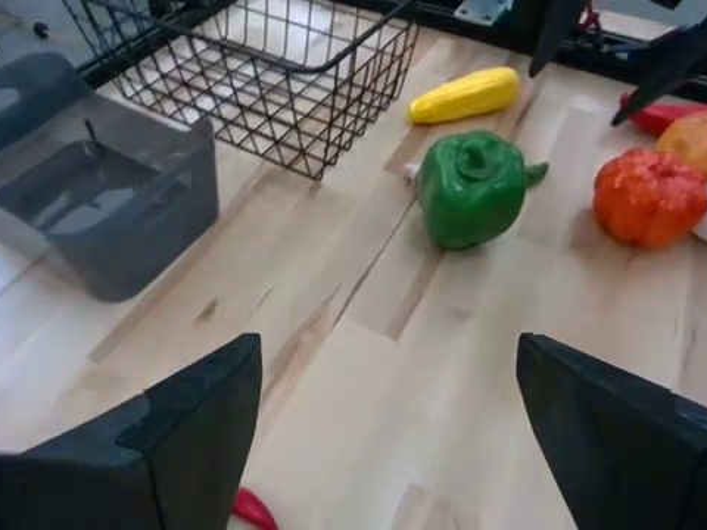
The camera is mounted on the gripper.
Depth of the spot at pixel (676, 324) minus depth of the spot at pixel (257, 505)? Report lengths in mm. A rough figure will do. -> I'd say 91 mm.
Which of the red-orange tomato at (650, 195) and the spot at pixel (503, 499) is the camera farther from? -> It would be the red-orange tomato at (650, 195).
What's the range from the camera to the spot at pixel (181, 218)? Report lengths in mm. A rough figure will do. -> The depth is 347 mm.
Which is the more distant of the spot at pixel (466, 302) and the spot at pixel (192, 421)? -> It would be the spot at pixel (466, 302).
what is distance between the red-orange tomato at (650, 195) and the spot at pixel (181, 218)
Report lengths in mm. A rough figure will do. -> roughly 349 mm
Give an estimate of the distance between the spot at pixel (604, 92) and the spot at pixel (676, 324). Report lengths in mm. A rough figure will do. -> My estimate is 307 mm.
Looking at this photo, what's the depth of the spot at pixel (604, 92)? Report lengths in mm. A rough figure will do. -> Roughly 534 mm from the viewpoint.
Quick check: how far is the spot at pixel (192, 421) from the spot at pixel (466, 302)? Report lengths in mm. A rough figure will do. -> Approximately 301 mm.
